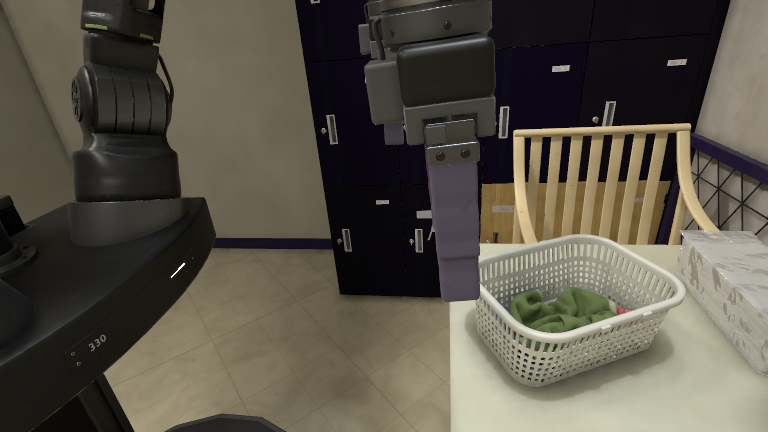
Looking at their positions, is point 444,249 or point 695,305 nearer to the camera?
point 444,249

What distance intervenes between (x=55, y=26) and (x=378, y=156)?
182.7cm

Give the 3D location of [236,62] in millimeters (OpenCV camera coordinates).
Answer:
(-722, -751, 1903)

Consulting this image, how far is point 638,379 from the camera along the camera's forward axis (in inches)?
18.36

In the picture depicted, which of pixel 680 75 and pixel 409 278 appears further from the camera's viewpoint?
pixel 409 278

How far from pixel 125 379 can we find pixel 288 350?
0.626 metres

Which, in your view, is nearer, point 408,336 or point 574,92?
point 574,92

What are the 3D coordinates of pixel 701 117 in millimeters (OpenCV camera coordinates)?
(1061, -329, 1300)

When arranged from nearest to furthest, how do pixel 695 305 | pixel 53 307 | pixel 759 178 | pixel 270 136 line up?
pixel 53 307, pixel 695 305, pixel 759 178, pixel 270 136

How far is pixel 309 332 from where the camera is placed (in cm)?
167.2

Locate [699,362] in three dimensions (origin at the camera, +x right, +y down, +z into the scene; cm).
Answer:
(39.1, 18.1, 48.2)

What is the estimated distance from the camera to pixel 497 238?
1619 millimetres

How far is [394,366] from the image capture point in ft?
4.821

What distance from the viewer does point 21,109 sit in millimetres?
2034

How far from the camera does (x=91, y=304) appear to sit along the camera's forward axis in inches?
16.29

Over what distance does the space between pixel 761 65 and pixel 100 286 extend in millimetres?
1552

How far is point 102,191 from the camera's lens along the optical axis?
1.761ft

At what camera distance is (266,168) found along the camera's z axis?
213.4 centimetres

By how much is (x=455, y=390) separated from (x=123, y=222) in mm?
495

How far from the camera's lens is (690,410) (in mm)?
426

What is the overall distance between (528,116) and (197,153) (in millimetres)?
1728

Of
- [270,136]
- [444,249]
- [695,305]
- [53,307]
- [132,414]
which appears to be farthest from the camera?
[270,136]

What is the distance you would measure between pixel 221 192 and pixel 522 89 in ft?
5.586
